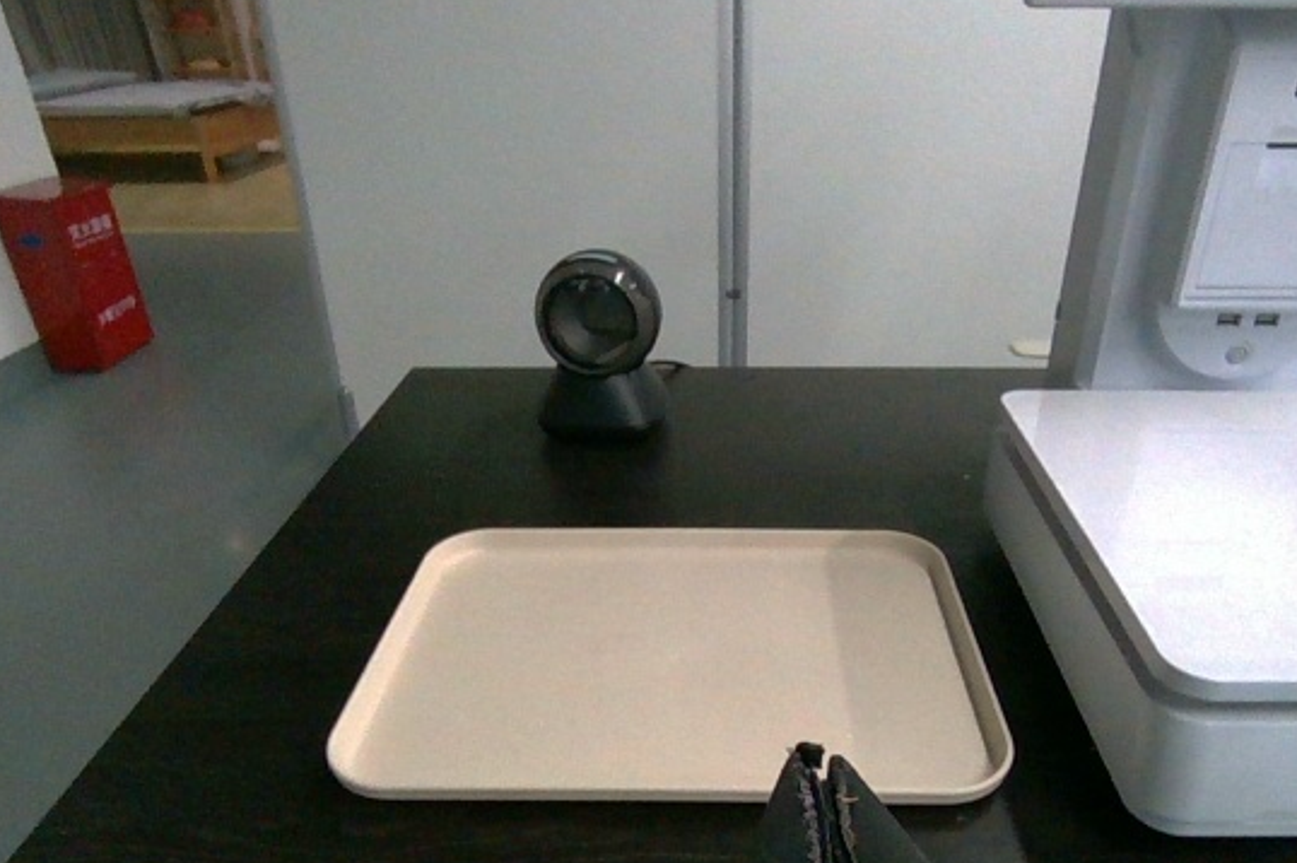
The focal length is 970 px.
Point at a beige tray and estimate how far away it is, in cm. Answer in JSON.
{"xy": [550, 666], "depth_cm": 49.2}
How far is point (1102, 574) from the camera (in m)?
0.406
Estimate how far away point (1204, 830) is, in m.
0.368
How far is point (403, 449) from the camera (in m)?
0.711
